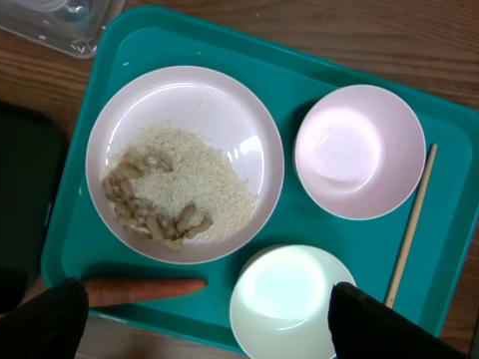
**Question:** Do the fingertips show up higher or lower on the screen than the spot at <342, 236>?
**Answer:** Lower.

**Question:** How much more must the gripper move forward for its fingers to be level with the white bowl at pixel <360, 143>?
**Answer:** Approximately 23.9 cm.

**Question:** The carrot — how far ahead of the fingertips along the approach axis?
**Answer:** Approximately 15.4 cm.

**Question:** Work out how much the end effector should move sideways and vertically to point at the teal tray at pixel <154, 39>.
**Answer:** Left: 5.4 cm, then up: 5.7 cm.

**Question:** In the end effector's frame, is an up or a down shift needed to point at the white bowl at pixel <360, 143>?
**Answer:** Down.

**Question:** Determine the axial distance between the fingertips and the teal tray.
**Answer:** Approximately 27.1 cm.

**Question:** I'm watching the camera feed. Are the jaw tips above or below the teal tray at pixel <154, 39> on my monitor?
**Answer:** Below.

